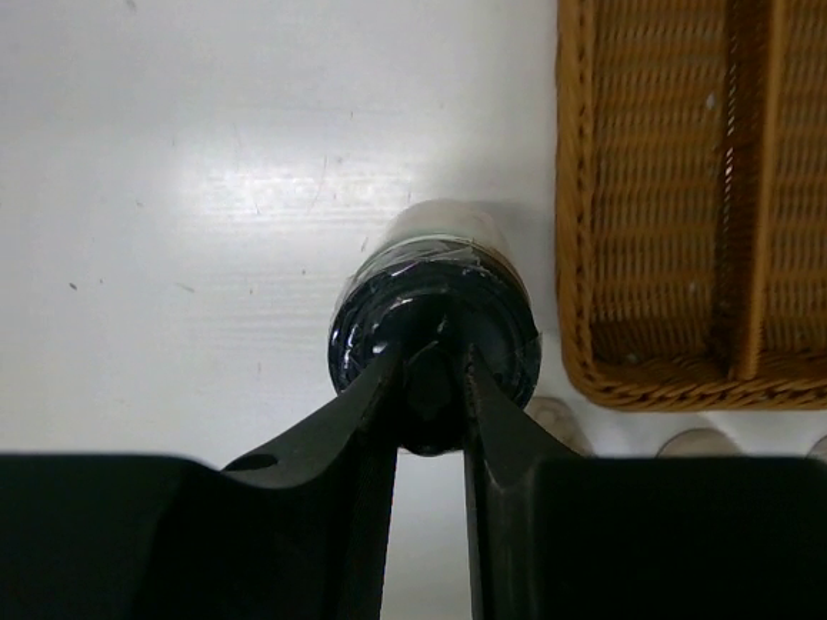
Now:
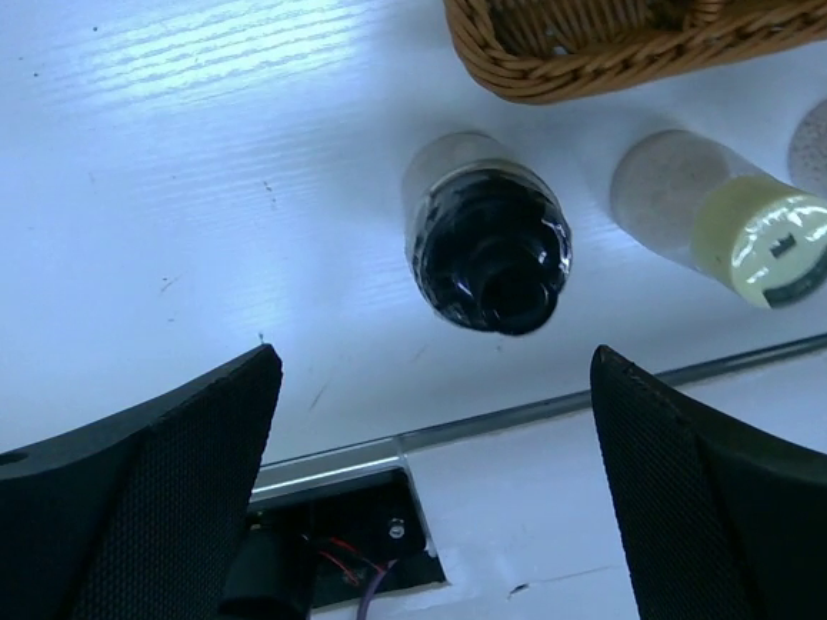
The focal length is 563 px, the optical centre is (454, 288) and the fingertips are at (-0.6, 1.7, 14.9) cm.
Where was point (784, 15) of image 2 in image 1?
[804, 386]
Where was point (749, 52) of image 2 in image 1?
[775, 406]
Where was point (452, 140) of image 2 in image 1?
[537, 404]
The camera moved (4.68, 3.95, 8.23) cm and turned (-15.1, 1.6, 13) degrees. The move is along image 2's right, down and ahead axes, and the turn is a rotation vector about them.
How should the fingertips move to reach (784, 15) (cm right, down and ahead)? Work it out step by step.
Same point in image 1: (804, 386)
Lens distortion: small
Without the rotation = (804, 386) rotated by (15.1, -1.6, -13) degrees = (781, 159)
Parallax in y = 159 - 15 = 144 px
Pixels from centre = 159 - 288 = -129 px
Depth = (focal length * move down - pixels from centre * move ahead) / parallax = (563 * 3.95 - (-129) * 8.23) / 144 = (2223.85 - (-1061.67)) / 144 = 3285.52 / 144 = 22.8 cm
Right of the camera ~ 13.6 cm
Down from the camera ~ -11.2 cm
Offset = (right, down, depth) - fingertips = (13.6, -11.2, 22.8) - (-0.6, 1.7, 14.9) = (14.2, -12.9, 7.9) cm
Would the fingertips close on that exact spot? no
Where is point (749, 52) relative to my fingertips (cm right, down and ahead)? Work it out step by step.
Same point in image 1: (775, 406)
Lens distortion: small
Without the rotation = (775, 406) rotated by (15.1, -1.6, -13) degrees = (755, 185)
Parallax in y = 185 - 52 = 133 px
Pixels from centre = 185 - 288 = -103 px
Depth = (focal length * move down - pixels from centre * move ahead) / parallax = (563 * 3.95 - (-103) * 8.23) / 133 = (2223.85 - (-847.69)) / 133 = 3071.54 / 133 = 23.1 cm
Right of the camera ~ 12.3 cm
Down from the camera ~ -9.8 cm
Offset = (right, down, depth) - fingertips = (12.3, -9.8, 23.1) - (-0.6, 1.7, 14.9) = (12.9, -11.5, 8.2) cm
Would the fingertips close on that exact spot? no
